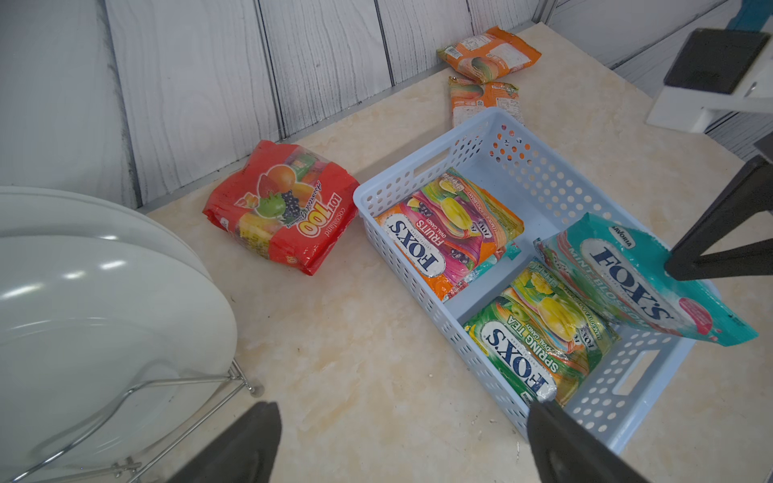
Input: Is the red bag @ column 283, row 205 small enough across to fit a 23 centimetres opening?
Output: Yes.
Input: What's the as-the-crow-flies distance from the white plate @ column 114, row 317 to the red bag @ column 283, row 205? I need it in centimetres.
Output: 19.2 centimetres.
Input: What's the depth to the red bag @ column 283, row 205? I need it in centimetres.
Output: 33.4 centimetres.
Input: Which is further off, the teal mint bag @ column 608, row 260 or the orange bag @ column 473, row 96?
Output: The orange bag.
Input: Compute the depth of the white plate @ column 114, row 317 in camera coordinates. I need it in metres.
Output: 0.171 metres.
